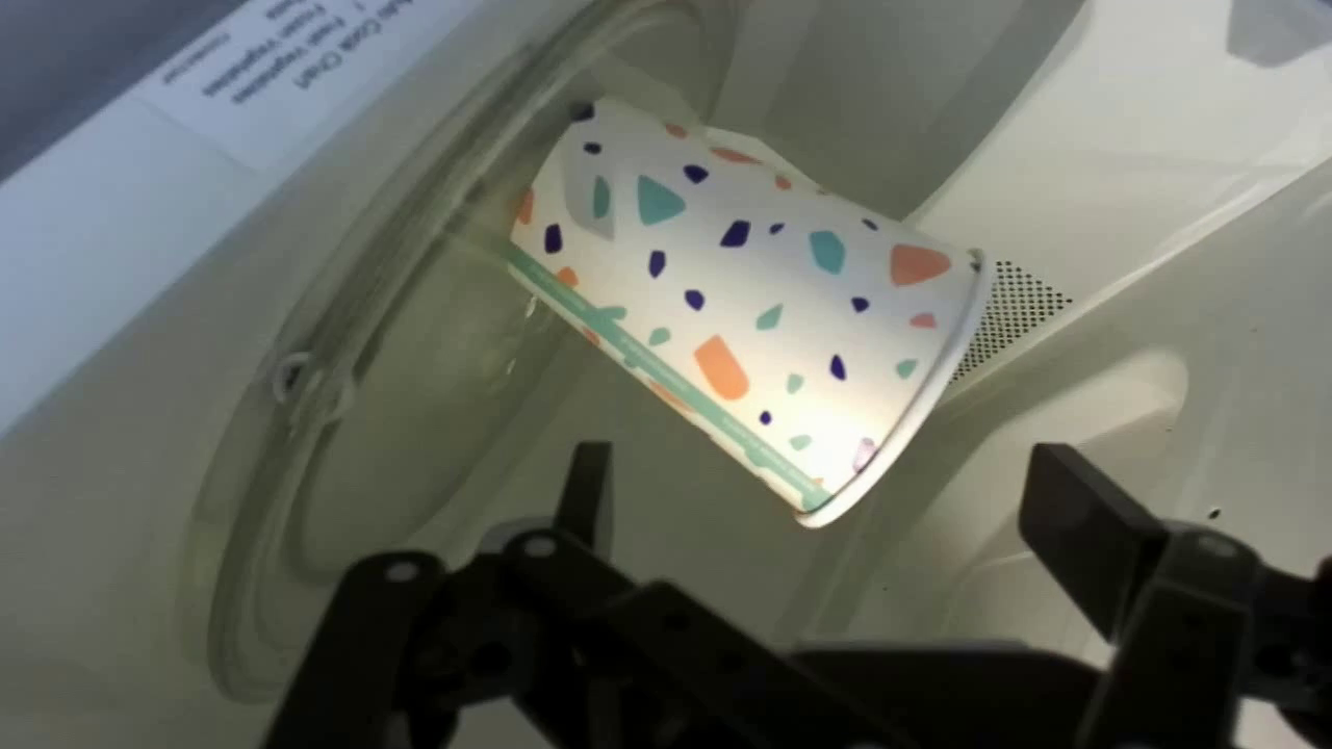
Input: Longest side of the patterned cup — how long? Use metres. Number only.
Output: 0.115
Input: What's the grasp width for the patterned cup? Use metres. Number only.
Output: 0.069
